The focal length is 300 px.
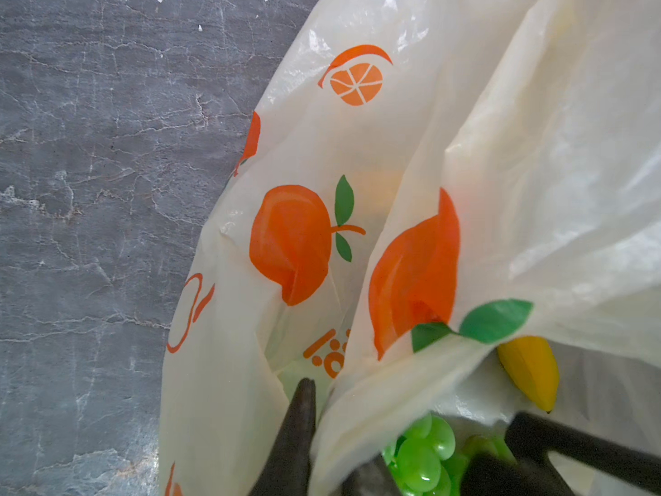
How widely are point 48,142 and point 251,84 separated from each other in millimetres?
122

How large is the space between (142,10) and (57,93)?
74 millimetres

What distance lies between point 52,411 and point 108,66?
0.184m

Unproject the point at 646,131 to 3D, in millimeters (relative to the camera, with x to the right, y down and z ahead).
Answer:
(60, -21, 57)

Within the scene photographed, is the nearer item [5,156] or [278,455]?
[278,455]

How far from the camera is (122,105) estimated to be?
0.589ft

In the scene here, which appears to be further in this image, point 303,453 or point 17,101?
point 17,101

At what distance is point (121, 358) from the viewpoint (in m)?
0.163

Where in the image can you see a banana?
(530, 372)

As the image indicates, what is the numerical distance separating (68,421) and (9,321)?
0.184 feet

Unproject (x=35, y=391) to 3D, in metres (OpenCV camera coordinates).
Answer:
(-0.146, 0.066, 0.152)

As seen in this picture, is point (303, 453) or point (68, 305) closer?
point (303, 453)

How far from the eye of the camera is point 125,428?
159 millimetres

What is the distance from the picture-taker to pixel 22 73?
17.0 cm

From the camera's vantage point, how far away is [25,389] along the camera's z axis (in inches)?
5.97

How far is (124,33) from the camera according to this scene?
18.6 cm

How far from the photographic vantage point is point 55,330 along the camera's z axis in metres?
0.158

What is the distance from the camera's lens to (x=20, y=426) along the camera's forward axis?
0.149 metres
